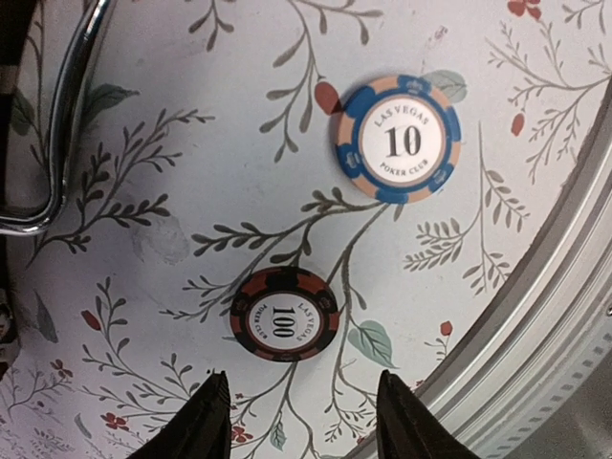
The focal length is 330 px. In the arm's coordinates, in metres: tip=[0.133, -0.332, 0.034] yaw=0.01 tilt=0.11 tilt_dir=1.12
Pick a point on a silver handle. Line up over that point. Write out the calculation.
Silver handle: at (73, 99)
Going straight down, the gripper lands at: (301, 340)
Offset right in the image ≈ -0.072 m
Offset up in the image ≈ 0.091 m
Image right, in the arm's axes = (cos(yaw), sin(yaw)) = (cos(0.01), sin(0.01)) = (1.000, 0.010)
Image up, in the arm's axes = (-sin(yaw), cos(yaw)) = (-0.010, 1.000)
Move = offset right × image right + offset up × image up = -0.072 × (1.000, 0.010) + 0.091 × (-0.010, 1.000) = (-0.073, 0.090) m
New position = tip + move = (0.133, -0.332) + (-0.073, 0.090) = (0.060, -0.242) m
Length of the move = √((-0.073)² + 0.090²) = 0.116 m
Lined up to begin with (within 0.02 m)? 0.116 ≥ 0.02, so no
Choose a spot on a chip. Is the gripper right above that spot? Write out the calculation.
Chip: at (398, 143)
Going straight down, the gripper lands at: (301, 340)
Offset right in the image ≈ 0.030 m
Offset up in the image ≈ 0.072 m
Image right, in the arm's axes = (cos(yaw), sin(yaw)) = (cos(0.01), sin(0.01)) = (1.000, 0.010)
Image up, in the arm's axes = (-sin(yaw), cos(yaw)) = (-0.010, 1.000)
Move = offset right × image right + offset up × image up = 0.030 × (1.000, 0.010) + 0.072 × (-0.010, 1.000) = (0.029, 0.072) m
New position = tip + move = (0.133, -0.332) + (0.029, 0.072) = (0.162, -0.260) m
Length of the move = √(0.029² + 0.072²) = 0.078 m
Lined up (within 0.02 m)? 0.078 ≥ 0.02, so no
